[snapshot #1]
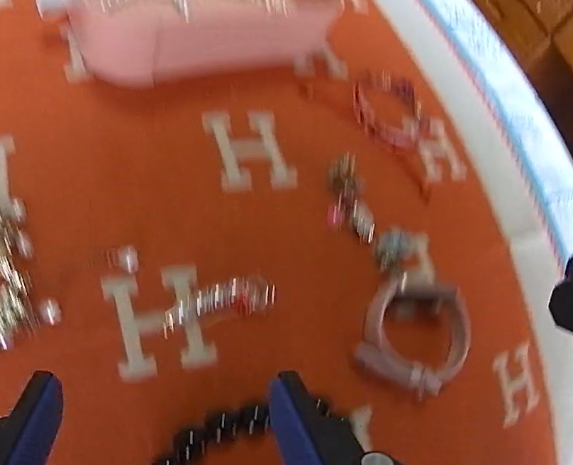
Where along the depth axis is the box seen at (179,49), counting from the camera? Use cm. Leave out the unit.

23.0

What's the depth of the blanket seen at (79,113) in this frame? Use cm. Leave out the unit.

21.9

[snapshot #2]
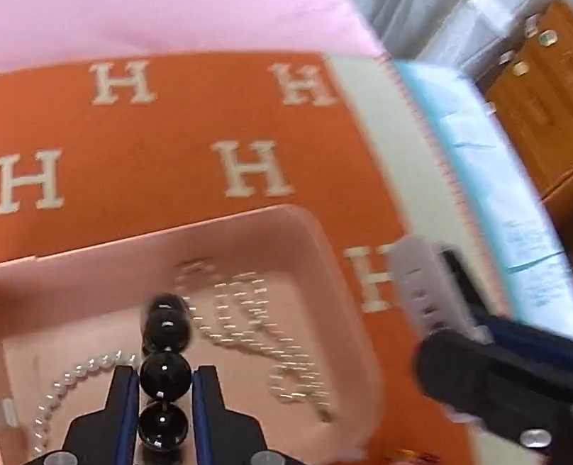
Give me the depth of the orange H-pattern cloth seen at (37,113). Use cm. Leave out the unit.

27.1

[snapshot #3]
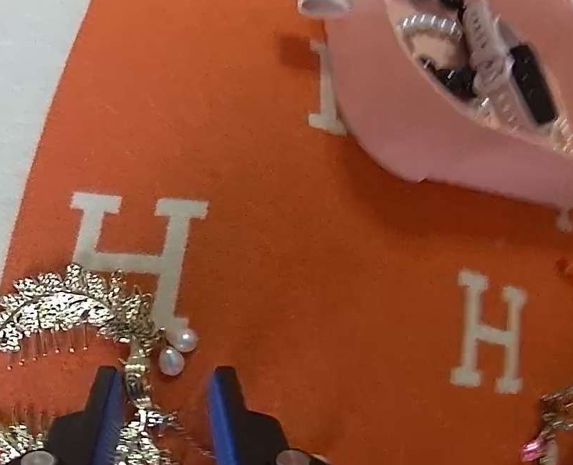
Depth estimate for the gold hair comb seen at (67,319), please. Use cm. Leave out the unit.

12.1

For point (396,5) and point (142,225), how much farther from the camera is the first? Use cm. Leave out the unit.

6.7

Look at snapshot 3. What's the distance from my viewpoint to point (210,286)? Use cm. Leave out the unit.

13.9

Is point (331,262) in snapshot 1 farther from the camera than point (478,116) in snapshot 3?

Yes.

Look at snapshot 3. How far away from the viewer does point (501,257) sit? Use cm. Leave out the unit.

18.3

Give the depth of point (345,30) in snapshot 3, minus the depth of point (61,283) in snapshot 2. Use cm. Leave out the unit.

-3.7

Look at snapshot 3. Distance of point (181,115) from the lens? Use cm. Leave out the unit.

15.2

